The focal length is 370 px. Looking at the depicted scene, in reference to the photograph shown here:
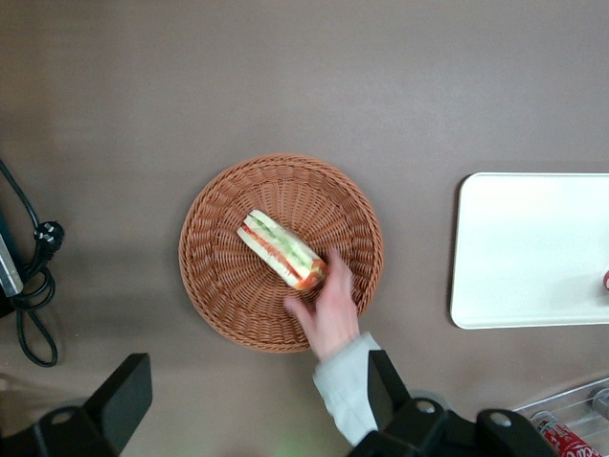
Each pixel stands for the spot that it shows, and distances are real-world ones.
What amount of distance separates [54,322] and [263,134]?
1.439ft

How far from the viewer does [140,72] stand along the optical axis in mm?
531

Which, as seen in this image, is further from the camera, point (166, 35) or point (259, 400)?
point (259, 400)

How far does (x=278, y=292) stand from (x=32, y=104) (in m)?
0.444

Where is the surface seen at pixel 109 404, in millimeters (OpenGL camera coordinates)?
(-58, -52, -109)

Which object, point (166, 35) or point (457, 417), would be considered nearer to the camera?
point (457, 417)

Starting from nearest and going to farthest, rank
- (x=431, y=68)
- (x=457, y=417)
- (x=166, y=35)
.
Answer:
1. (x=457, y=417)
2. (x=166, y=35)
3. (x=431, y=68)

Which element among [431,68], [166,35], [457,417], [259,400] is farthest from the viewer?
[259,400]

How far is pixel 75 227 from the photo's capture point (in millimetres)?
558

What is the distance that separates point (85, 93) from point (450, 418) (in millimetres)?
605

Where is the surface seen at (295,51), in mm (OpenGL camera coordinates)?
(-13, 259, -544)

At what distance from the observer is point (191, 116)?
54.6 centimetres

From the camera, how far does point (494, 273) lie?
626 millimetres

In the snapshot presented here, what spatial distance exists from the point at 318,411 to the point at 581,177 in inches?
23.49

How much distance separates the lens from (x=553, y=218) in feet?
2.036

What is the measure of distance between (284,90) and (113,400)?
51.0 cm

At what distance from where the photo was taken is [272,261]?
0.515 metres

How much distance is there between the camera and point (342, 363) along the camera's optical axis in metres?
0.467

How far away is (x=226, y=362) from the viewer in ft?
2.010

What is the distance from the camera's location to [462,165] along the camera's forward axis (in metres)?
0.593

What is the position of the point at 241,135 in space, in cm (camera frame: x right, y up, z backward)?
(-9.4, 13.9, -55.7)

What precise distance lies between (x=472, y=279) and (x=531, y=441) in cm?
58.1
